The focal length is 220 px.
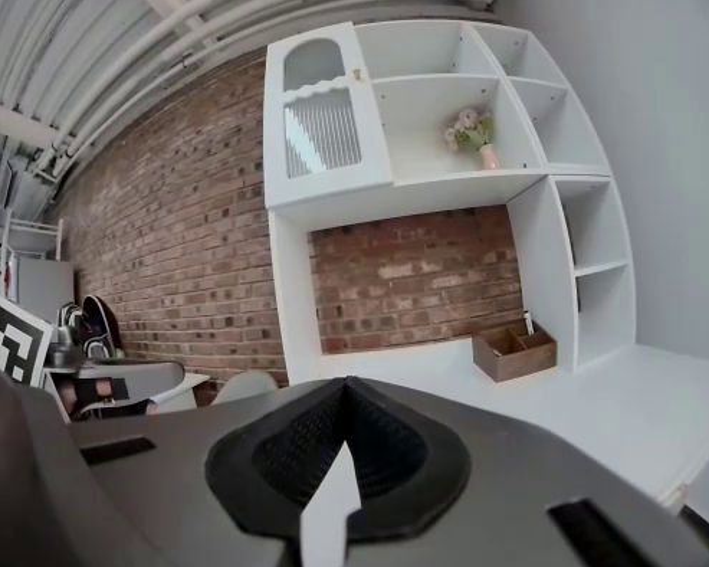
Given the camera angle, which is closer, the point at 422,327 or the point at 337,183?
the point at 337,183

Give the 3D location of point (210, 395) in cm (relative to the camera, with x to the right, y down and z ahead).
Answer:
(-66.8, 53.3, 84.8)

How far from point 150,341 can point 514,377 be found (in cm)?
158.4

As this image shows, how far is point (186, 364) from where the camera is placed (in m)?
0.863

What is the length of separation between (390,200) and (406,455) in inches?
21.67

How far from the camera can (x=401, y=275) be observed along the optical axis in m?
0.748

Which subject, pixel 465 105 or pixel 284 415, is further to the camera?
pixel 465 105

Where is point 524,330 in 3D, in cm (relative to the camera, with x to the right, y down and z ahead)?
(51.4, 14.7, 56.2)

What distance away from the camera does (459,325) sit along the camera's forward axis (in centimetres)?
72.6

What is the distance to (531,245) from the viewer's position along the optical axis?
0.541 meters

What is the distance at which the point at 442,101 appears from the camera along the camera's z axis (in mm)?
519

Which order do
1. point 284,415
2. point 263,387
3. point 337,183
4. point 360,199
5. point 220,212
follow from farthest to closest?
point 220,212
point 263,387
point 360,199
point 337,183
point 284,415

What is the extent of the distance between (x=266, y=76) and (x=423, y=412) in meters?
0.831

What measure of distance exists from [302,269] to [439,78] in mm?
679

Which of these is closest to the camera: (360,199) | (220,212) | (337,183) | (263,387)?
(337,183)

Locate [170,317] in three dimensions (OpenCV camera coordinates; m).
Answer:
(-0.907, 0.179, 0.872)

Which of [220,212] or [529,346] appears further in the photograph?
[220,212]

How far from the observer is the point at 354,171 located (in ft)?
1.444

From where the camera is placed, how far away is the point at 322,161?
0.452 meters

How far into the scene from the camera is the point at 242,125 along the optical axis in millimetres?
821

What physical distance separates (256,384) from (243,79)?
152.5 centimetres

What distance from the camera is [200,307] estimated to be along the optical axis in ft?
2.778

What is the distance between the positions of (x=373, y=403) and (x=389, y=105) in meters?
0.747
